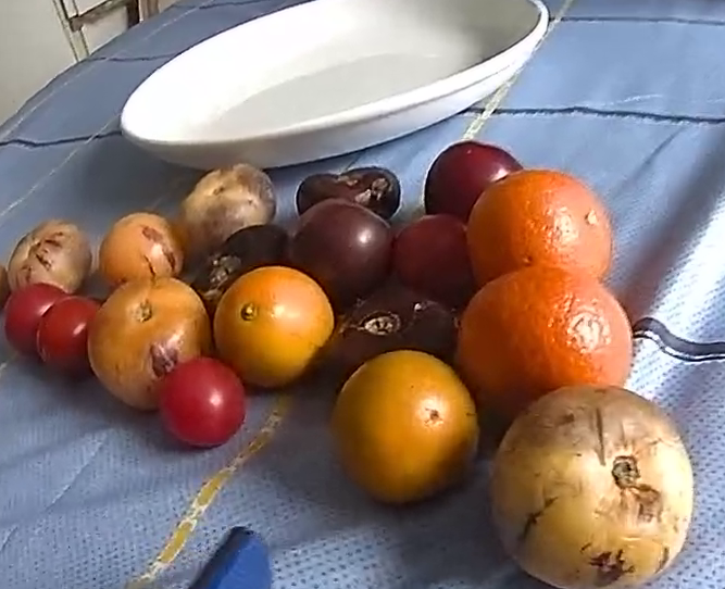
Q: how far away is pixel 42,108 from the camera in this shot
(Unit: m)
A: The z-distance from the camera to pixel 42,108 is 0.586 metres.
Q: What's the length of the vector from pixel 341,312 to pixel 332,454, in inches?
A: Pixel 341,312 and pixel 332,454 sit about 2.0 inches from each other.
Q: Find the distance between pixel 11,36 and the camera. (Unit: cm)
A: Pixel 11,36 sits 136.6 centimetres from the camera.
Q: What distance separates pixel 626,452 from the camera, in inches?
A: The z-distance from the camera to pixel 626,452 is 4.9 inches.
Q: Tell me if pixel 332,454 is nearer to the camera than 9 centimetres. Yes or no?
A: No
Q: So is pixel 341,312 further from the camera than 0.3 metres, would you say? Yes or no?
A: No
